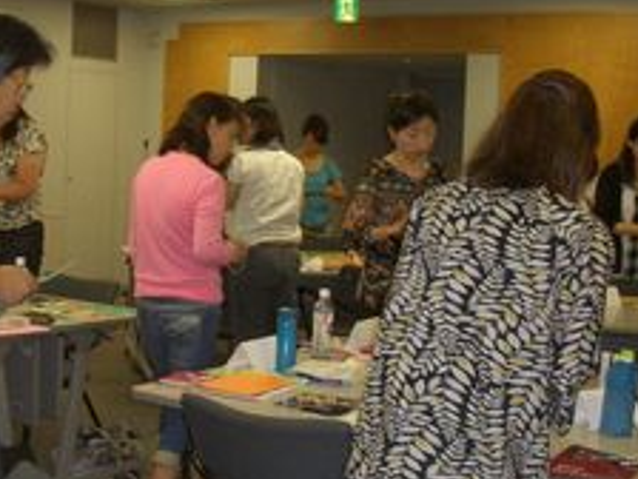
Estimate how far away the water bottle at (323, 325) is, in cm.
373.5
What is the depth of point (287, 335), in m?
3.56
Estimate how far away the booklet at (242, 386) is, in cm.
317.0
